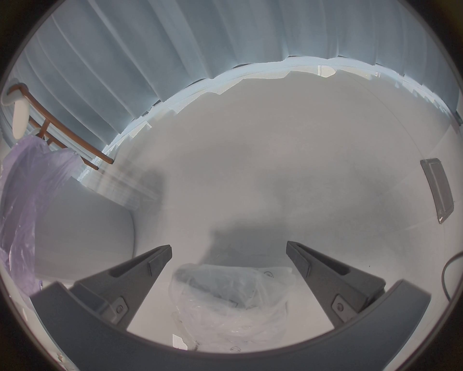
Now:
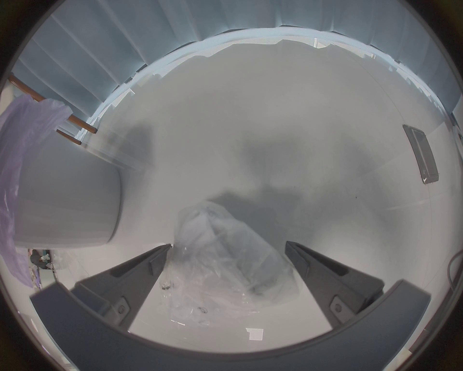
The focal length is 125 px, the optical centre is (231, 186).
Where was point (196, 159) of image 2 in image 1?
[208, 220]
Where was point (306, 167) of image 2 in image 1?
[320, 236]
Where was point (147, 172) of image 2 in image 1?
[159, 224]
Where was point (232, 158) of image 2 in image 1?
[244, 225]
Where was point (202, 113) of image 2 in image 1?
[214, 166]
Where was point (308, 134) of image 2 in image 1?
[324, 197]
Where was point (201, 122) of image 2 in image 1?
[213, 177]
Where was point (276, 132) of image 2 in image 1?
[290, 196]
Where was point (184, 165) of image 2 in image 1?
[195, 225]
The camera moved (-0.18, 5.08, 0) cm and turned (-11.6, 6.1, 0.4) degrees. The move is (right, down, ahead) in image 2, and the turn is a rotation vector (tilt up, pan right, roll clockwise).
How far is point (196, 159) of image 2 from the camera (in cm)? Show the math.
In image 1: (208, 220)
Lens distortion: small
Without the rotation = (208, 220) rotated by (11.6, -6.1, -0.4) degrees = (195, 195)
Disparity in y = 195 - 159 = 36 px
Pixels from centre = 195 - 186 = 9 px
Depth = (focal length * move down - pixels from centre * move ahead) / disparity = (125 * 5.08 - 9 * 0) / 36 = (635 - 0) / 36 = 635 / 36 = 17.6 cm
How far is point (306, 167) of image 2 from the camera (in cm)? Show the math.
In image 1: (320, 236)
Lens distortion: too large to triangulate
Depth by eye ≈ 12.8 cm
